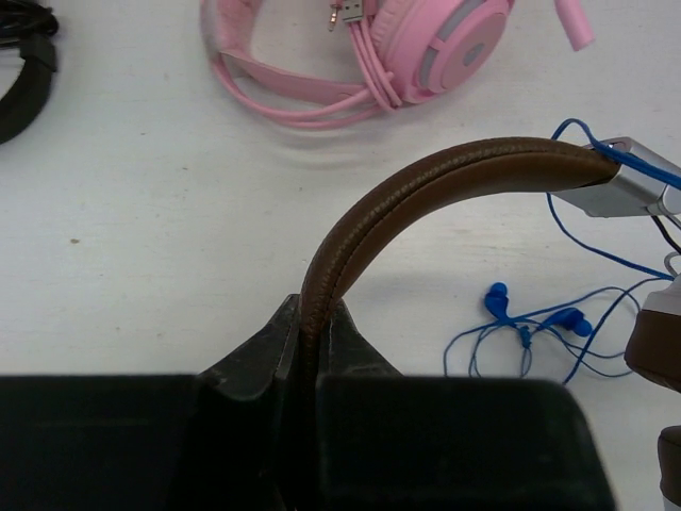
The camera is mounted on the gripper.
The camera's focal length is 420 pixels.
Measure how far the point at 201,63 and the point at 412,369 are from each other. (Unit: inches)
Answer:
The distance is about 11.6 inches.
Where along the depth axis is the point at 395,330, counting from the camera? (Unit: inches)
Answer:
Close to 12.0 inches.
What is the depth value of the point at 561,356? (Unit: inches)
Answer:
Its depth is about 11.5 inches.
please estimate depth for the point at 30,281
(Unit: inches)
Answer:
I'd estimate 13.0 inches.
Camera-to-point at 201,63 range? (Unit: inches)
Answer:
13.4 inches from the camera.
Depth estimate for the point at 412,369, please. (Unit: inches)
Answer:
Around 11.8 inches.
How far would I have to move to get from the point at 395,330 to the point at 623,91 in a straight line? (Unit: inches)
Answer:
They're about 9.8 inches apart.
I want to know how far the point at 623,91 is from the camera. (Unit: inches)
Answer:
Approximately 12.2 inches.
